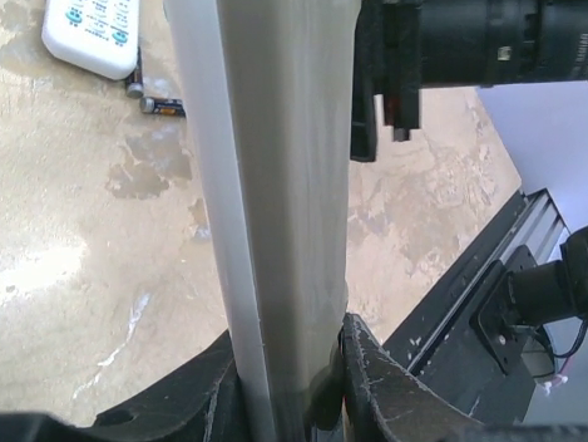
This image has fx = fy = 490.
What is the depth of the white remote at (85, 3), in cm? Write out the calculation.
Actual size ~ 5.2 cm
Endpoints: (47, 2), (138, 6)
Size in the image = sqrt((138 - 47)**2 + (6 - 2)**2) = 91 px
Distance = focal length * actual size / size in the image = 490 * 5.2 / 91 = 28.0 cm
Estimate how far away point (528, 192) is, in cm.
78.4
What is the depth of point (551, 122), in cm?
72.9
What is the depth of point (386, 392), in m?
0.086
